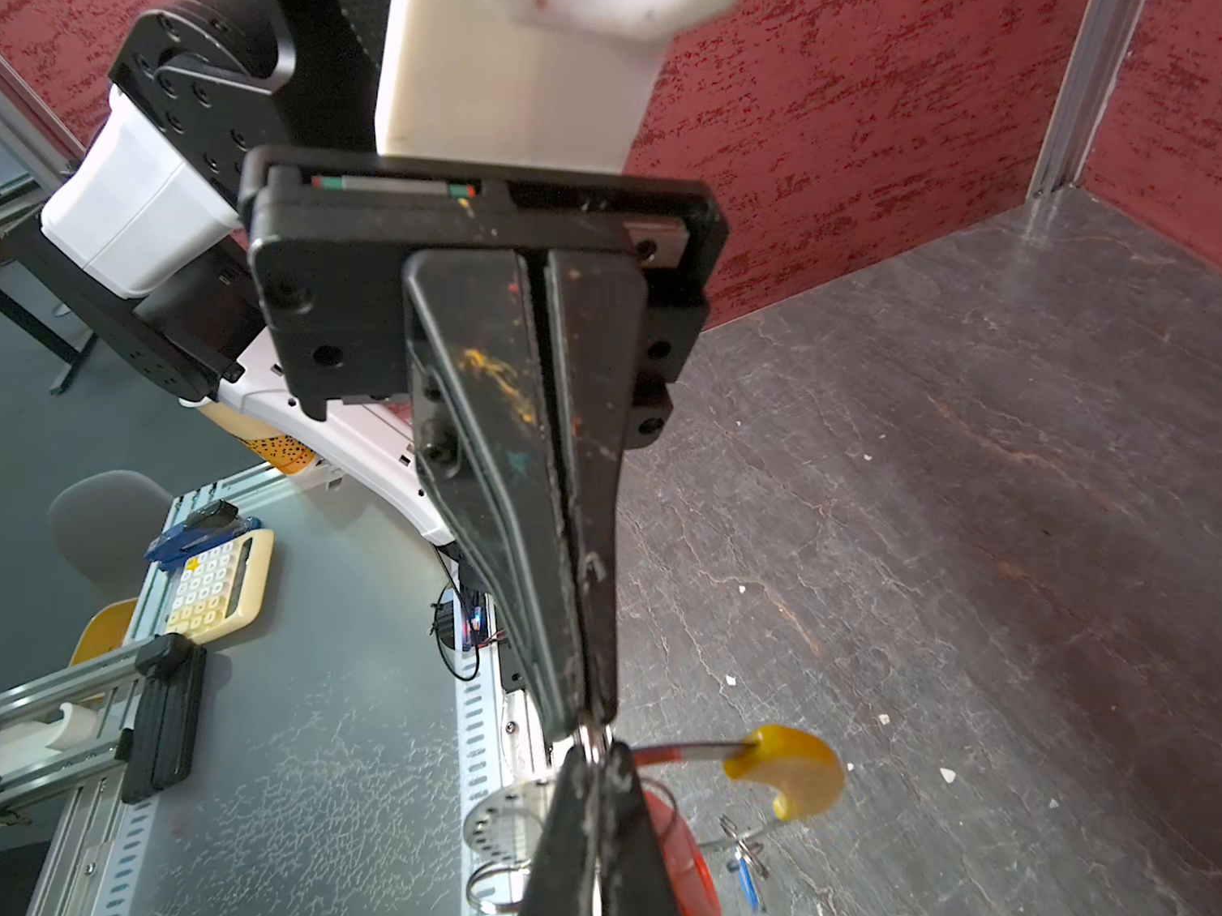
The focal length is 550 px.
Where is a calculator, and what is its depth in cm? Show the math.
Position in the image: (220, 588)
Edges: (207, 641), (229, 540)
Size in the image = √((229 − 207)² + (641 − 540)²) = 103 px
Physical size ≈ 12.0 cm
Distance = focal length × physical size / size in the image = 550 × 12.0 / 103 = 64.1 cm
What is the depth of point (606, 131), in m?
0.105
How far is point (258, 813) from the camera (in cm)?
51.6
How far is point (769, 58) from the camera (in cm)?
55.8
